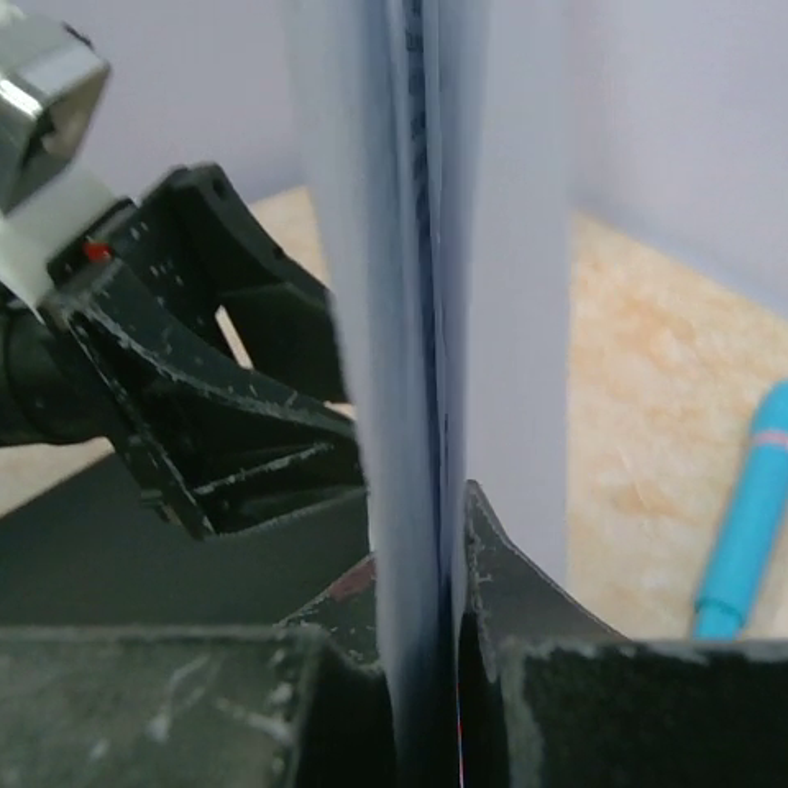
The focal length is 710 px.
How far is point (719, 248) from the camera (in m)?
0.674
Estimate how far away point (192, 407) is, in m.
0.214
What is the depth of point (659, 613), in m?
0.436
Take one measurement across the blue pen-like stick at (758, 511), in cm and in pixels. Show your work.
True size ≈ 3.2 cm
Opposite edges: (731, 503), (781, 519)
Apparent size = √((781 − 731)² + (519 − 503)²) = 52 px
